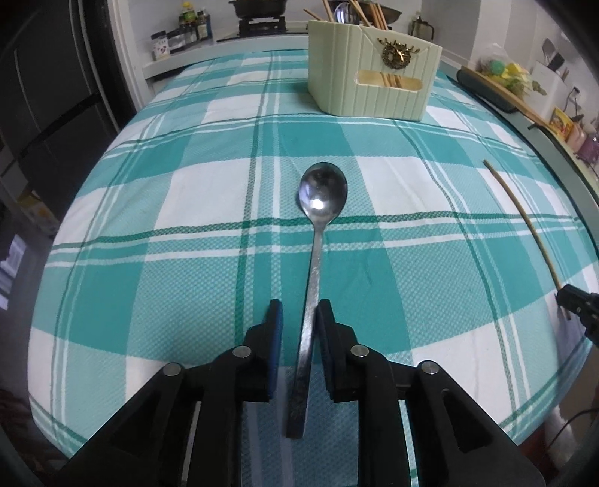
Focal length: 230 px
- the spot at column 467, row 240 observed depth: 15 cm
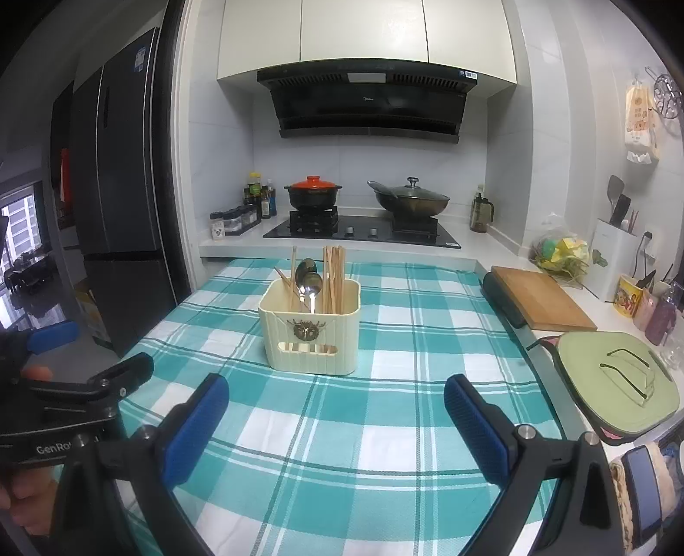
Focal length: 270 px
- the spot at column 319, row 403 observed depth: 38 cm
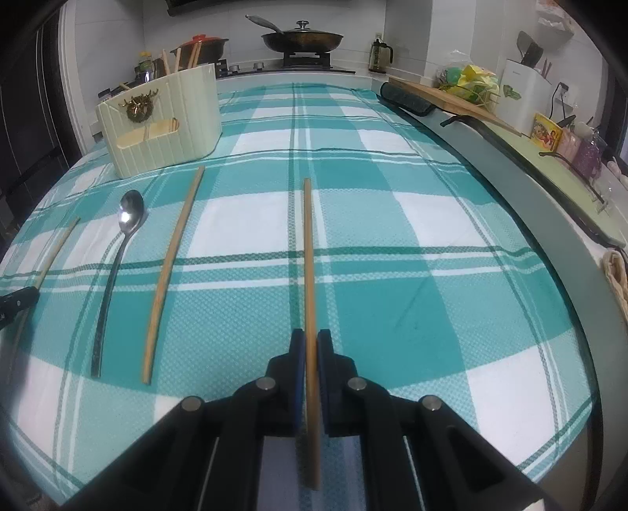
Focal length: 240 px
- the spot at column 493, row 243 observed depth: 18 cm
